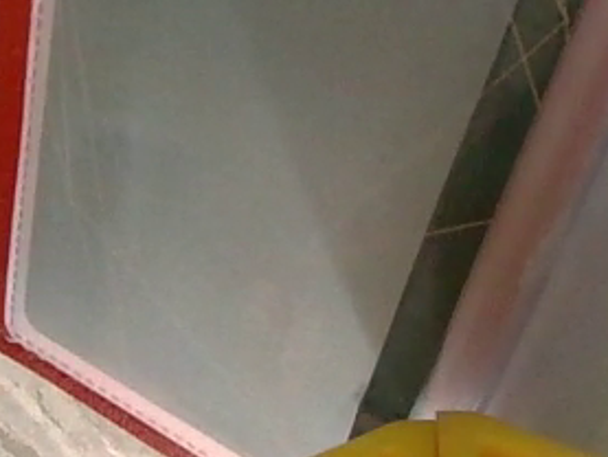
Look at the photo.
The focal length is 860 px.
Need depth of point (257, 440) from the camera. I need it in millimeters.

123 mm

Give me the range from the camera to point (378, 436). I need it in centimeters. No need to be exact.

9 cm

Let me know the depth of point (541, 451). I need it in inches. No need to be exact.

3 in

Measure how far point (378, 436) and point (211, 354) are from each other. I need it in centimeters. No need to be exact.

4 cm

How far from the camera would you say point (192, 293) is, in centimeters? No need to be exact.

12 cm

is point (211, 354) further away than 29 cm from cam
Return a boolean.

false

